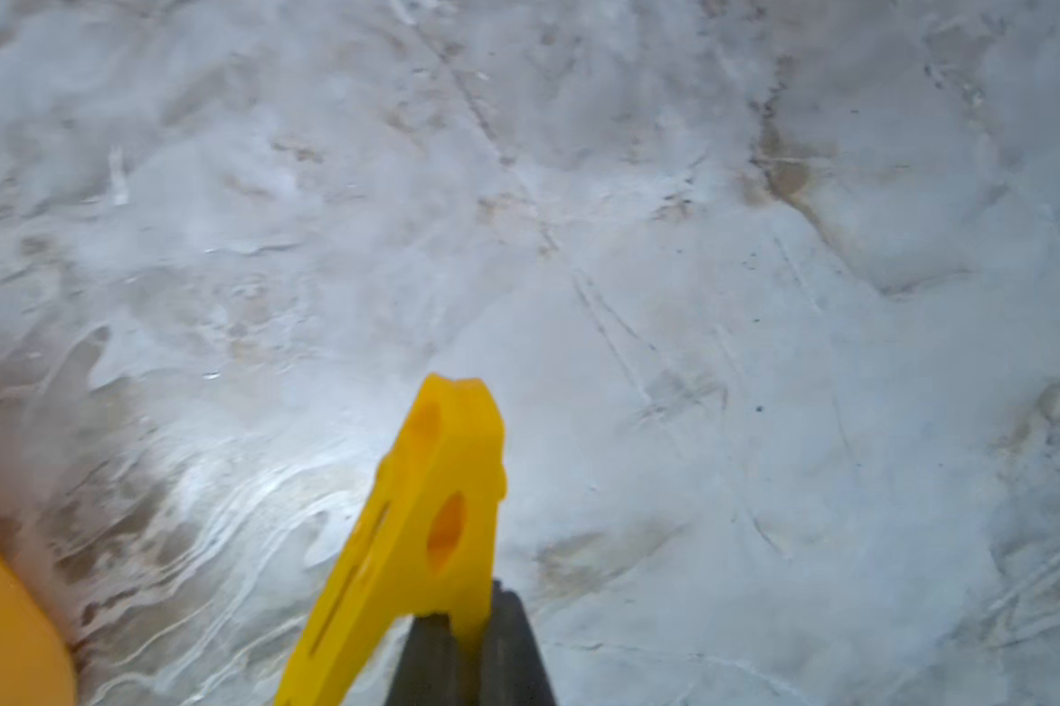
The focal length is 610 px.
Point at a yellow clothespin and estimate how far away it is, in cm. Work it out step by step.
Position in the image: (414, 567)
Edges: (341, 553), (486, 620)
Apparent span = √((486 - 341)² + (620 - 553)²) = 160 px
Physical span ≈ 2.2 cm
Distance = focal length × physical span / apparent span = 610 × 2.2 / 160 = 8.4 cm
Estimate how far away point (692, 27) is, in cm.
19.0
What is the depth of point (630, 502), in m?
0.218
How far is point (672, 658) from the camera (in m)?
0.229
